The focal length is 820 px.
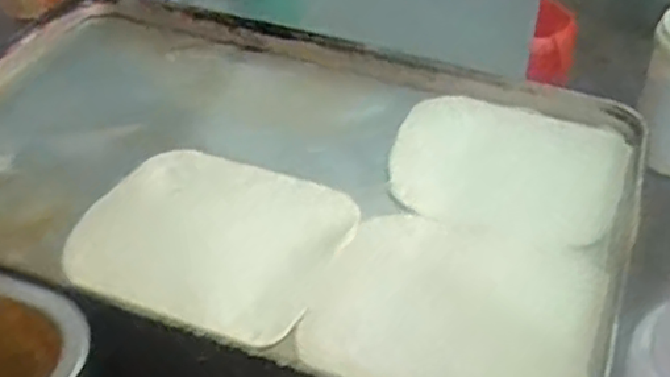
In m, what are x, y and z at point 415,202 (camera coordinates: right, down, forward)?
(0.065, 0.011, 0.675)

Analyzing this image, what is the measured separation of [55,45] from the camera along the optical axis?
873mm

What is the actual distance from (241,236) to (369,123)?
200 millimetres

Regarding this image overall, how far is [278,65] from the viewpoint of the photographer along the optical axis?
0.847 m

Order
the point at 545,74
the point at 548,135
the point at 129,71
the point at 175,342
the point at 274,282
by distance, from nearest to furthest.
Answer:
the point at 175,342 → the point at 274,282 → the point at 548,135 → the point at 129,71 → the point at 545,74

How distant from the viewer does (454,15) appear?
45.18 inches

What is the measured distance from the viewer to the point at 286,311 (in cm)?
58.2

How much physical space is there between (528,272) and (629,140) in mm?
193

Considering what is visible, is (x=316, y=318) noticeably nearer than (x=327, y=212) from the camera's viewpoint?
Yes

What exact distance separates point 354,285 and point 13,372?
0.808 ft

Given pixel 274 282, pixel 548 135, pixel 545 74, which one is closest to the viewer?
pixel 274 282

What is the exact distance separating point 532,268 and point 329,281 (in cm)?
15.9

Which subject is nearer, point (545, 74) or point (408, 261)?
point (408, 261)

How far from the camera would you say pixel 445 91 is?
815 mm

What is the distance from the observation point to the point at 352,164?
72.5 centimetres

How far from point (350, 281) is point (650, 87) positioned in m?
1.933

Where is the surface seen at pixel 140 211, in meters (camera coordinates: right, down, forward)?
(-0.156, 0.018, 0.649)

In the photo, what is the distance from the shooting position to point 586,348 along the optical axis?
1.919 feet

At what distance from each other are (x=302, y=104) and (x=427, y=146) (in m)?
0.158

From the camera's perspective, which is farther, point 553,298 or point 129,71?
point 129,71

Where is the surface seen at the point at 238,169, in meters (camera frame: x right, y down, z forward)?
(-0.080, -0.016, 0.679)

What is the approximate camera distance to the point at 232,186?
66.4 centimetres

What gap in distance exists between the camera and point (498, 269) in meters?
0.638
